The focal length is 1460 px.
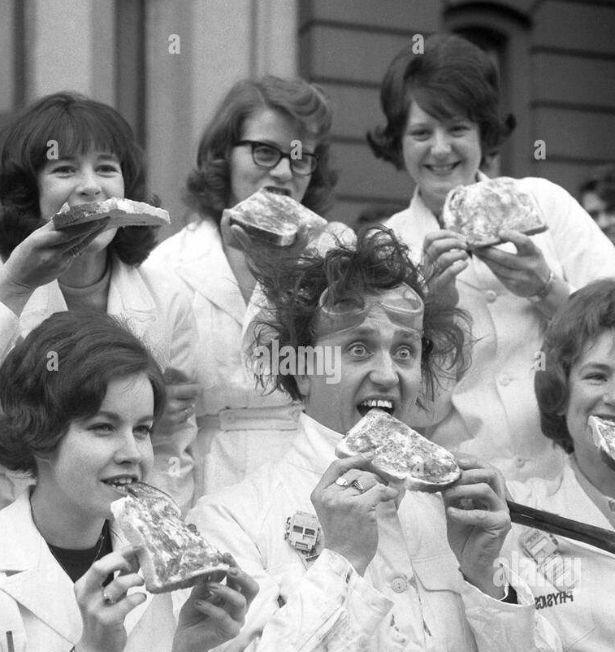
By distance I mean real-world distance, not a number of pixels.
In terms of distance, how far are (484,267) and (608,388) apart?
83cm

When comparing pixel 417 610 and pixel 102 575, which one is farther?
pixel 417 610

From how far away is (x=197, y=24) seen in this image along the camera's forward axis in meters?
11.0

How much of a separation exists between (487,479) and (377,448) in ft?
0.95

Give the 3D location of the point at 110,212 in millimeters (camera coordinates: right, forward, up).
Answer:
(-506, 3768, 290)

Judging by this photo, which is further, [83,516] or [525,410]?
[525,410]

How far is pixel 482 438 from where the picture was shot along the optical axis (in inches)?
170

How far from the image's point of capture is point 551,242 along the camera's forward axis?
4.68m

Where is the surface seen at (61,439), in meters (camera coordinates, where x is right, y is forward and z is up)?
(-0.58, 3.41, -0.26)

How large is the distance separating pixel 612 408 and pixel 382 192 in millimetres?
7312

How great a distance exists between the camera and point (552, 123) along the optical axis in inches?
470

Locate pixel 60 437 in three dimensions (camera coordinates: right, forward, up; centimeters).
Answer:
(-58, 341, -26)

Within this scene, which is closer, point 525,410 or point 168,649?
point 168,649

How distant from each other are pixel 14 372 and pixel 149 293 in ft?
2.51

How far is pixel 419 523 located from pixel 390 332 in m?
0.50

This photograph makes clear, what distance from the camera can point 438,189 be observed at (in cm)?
473

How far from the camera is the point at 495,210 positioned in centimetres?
441

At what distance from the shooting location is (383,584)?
11.8 ft

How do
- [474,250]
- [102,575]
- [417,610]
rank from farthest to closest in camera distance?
[474,250], [417,610], [102,575]

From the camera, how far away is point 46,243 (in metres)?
3.75

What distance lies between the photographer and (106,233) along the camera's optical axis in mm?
3957

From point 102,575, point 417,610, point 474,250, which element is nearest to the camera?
point 102,575

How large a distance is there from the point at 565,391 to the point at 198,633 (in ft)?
4.30
